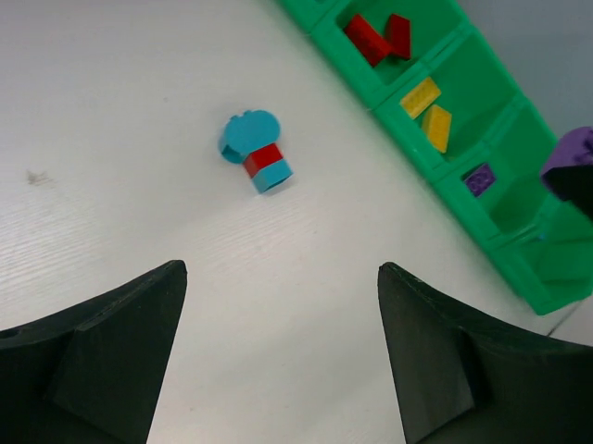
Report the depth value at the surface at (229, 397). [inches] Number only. 13.4
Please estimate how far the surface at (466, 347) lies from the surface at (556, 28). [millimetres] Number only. 644
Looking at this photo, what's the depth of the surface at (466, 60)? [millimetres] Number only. 490
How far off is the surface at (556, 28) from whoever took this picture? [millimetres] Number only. 518
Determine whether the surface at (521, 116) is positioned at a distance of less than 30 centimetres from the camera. no
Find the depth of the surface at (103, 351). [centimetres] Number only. 8.6
